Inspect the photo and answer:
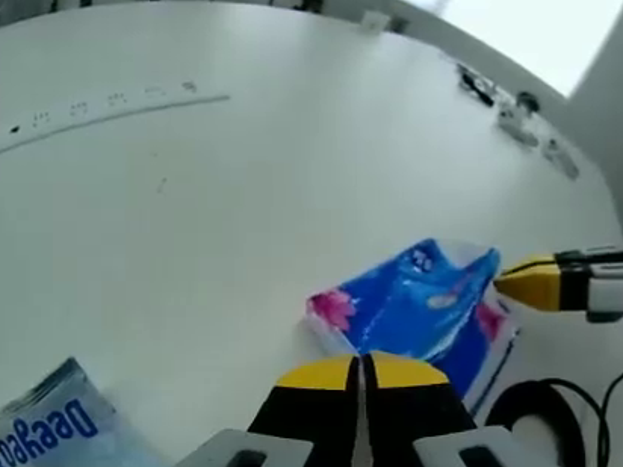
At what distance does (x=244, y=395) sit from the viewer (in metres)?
0.132

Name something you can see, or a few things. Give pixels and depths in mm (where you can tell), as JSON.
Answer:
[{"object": "long white power strip", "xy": [94, 117], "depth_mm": 228}, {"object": "white table", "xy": [289, 135], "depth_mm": 293}, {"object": "blue tissue pack", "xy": [418, 299], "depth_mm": 170}, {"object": "black looped cable", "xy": [546, 407]}]

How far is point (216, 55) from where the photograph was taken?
39.4cm

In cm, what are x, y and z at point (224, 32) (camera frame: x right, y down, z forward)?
(-17.0, -36.0, 48.7)

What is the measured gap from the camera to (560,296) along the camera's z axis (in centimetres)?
14.6

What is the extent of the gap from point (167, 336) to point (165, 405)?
3.5 centimetres

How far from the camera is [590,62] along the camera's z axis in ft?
3.950

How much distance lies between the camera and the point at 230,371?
0.454ft

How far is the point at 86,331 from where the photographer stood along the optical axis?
0.124 meters

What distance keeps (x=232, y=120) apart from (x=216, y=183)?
0.095 m

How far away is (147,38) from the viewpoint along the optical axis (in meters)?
0.384

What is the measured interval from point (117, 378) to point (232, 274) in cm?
8.7

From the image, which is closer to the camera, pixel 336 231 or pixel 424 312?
pixel 424 312

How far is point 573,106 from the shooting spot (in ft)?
4.616

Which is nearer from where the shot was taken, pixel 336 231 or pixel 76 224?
pixel 76 224

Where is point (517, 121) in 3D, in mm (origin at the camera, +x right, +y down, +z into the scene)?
(498, -272, 630)

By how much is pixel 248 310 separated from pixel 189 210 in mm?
78

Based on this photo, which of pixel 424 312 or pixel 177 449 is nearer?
pixel 177 449
